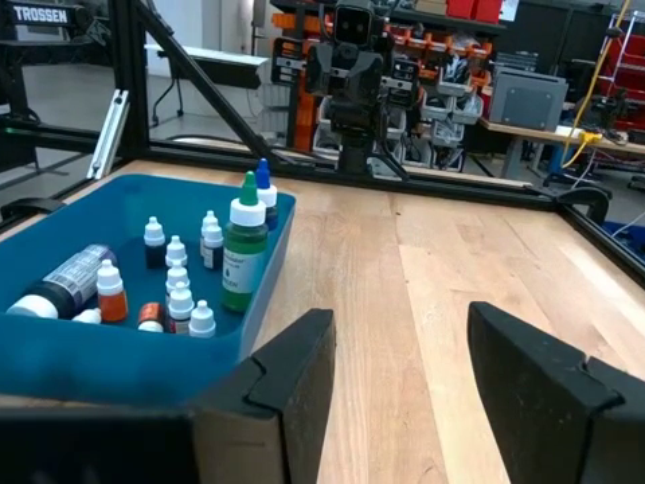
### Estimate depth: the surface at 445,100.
In this image, the depth of the surface at 445,100 is roughly 215 cm.

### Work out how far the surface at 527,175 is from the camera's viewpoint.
The scene depth at the surface at 527,175 is 346 cm.

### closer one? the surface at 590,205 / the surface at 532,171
Measured from the camera, the closer of the surface at 590,205 and the surface at 532,171 is the surface at 590,205.

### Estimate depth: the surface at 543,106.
The scene depth at the surface at 543,106 is 205 cm.

